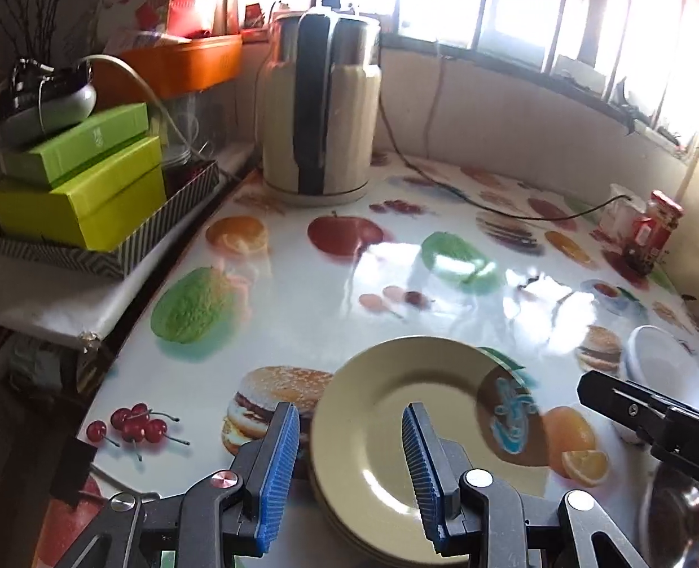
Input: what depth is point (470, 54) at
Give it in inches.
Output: 18.6
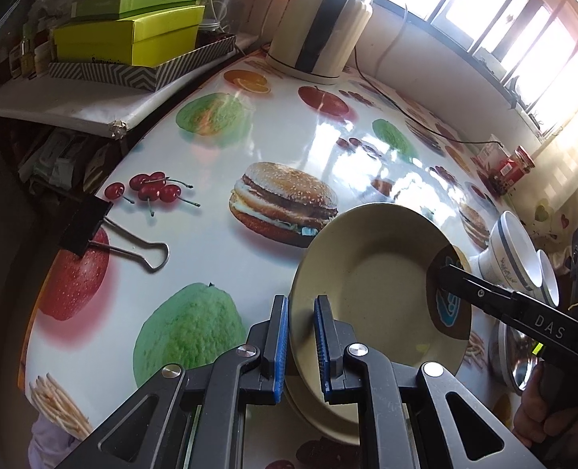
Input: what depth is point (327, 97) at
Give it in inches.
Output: 13.4
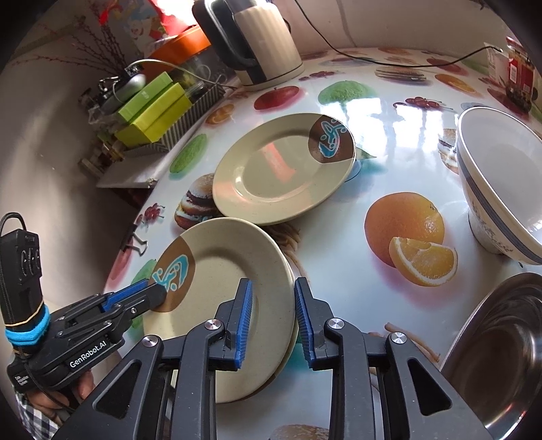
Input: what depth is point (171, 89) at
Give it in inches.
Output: 14.1
